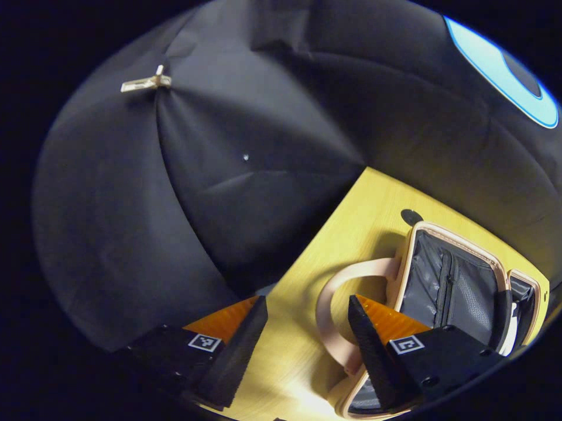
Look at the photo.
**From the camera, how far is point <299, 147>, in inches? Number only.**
15.6

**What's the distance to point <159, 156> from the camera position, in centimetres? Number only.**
29.9

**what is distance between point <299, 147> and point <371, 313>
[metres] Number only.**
0.382

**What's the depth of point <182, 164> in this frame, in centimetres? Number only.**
33.6

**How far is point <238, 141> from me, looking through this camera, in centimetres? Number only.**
36.6

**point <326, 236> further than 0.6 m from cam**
Nope

